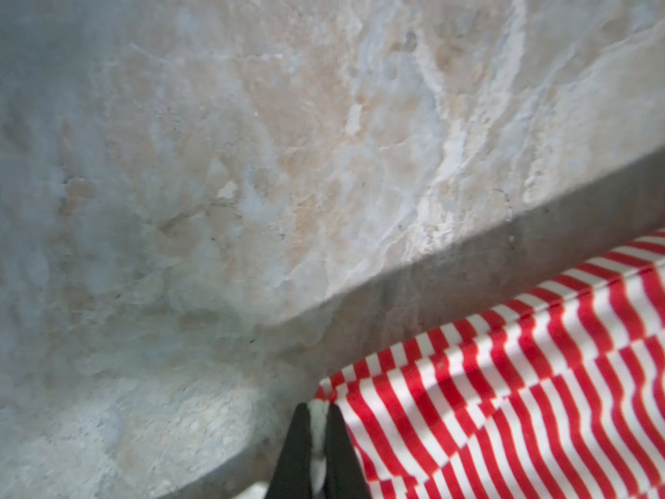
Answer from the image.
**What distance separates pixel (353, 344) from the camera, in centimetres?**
11.8 centimetres

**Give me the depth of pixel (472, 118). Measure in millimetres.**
110 millimetres

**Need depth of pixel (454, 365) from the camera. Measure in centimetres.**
10.8 centimetres

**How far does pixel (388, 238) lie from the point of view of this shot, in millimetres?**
113 millimetres

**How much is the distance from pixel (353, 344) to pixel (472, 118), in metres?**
0.094 metres

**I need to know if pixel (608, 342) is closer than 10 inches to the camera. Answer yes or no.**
Yes

